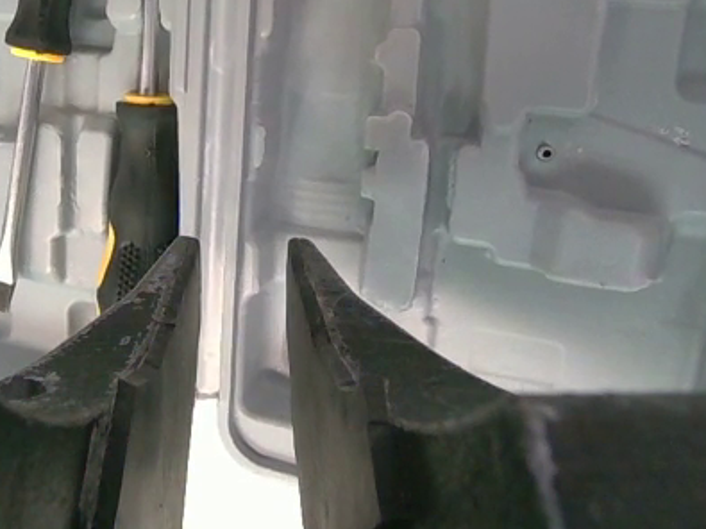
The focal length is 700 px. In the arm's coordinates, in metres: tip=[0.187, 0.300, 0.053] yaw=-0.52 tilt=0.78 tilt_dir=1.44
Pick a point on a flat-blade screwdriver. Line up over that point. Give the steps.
Flat-blade screwdriver: pixel (24, 163)
Spot straight below the gripper: (292, 210)
Error right in the image ≈ -0.076 m
Error up in the image ≈ 0.010 m
Image right, in the arm's axes = (cos(yaw), sin(yaw)) = (cos(-0.52), sin(-0.52)) = (0.868, -0.497)
Image up, in the arm's axes = (-sin(yaw), cos(yaw)) = (0.497, 0.868)
Move = error right * image right + error up * image up = -0.076 * (0.868, -0.497) + 0.010 * (0.497, 0.868) = (-0.061, 0.046) m
New position = tip + move = (0.187, 0.300) + (-0.061, 0.046) = (0.126, 0.346) m
Length of the move = sqrt((-0.061)^2 + 0.046^2) = 0.076 m
Lined up before the move (within 0.02 m)? 0.076 >= 0.02, so no
